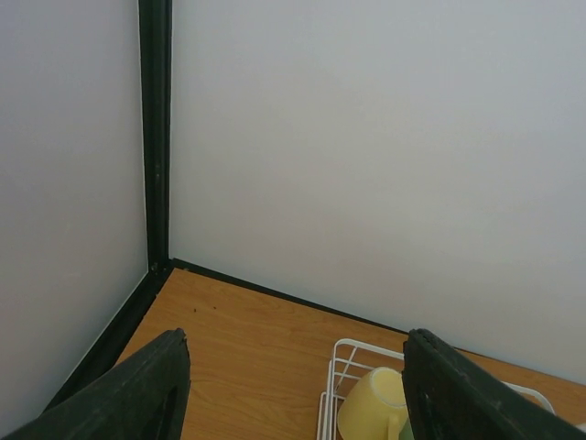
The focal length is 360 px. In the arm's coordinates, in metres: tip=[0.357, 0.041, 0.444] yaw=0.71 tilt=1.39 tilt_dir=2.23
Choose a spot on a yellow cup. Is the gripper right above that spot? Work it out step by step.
Yellow cup: at (373, 412)
Going straight down, the gripper lands: below the image
Offset right in the image ≈ 0.180 m
Offset up in the image ≈ 0.164 m
Image right, in the arm's axes = (cos(yaw), sin(yaw)) = (cos(0.71), sin(0.71)) = (0.758, 0.652)
Image up, in the arm's axes = (-sin(yaw), cos(yaw)) = (-0.652, 0.758)
Move = offset right * image right + offset up * image up = 0.180 * (0.758, 0.652) + 0.164 * (-0.652, 0.758) = (0.030, 0.242) m
New position = tip + move = (0.357, 0.041) + (0.030, 0.242) = (0.387, 0.283) m
Length of the move = sqrt(0.030^2 + 0.242^2) = 0.244 m
Lined up (within 0.02 m)? 0.244 >= 0.02, so no
